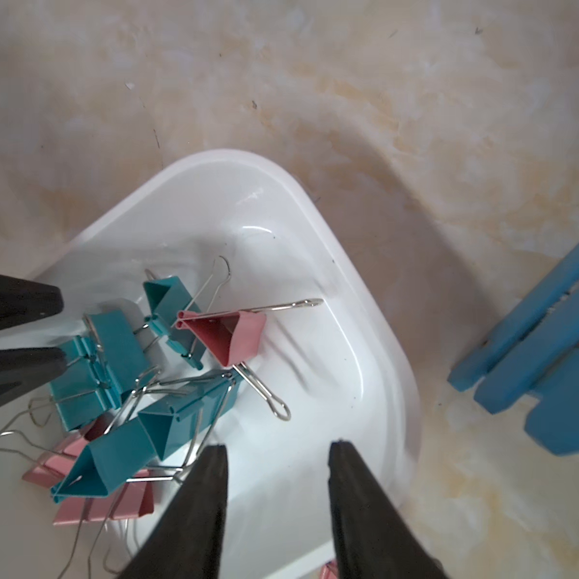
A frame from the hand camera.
**Question:** Would moving the gripper ahead by 20cm carry its fingertips past the teal clip seen at <166, 292>? Format: JSON
**Answer:** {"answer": true}

**Question:** Relative to the pink clip seen at <227, 332>, is the gripper positioned on the left or the right in this image? Format: JSON
**Answer:** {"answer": "right"}

**Question:** In the photo, does the teal clip seen at <166, 292> sit to the right or to the left of the fingertips? Format: JSON
**Answer:** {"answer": "left"}

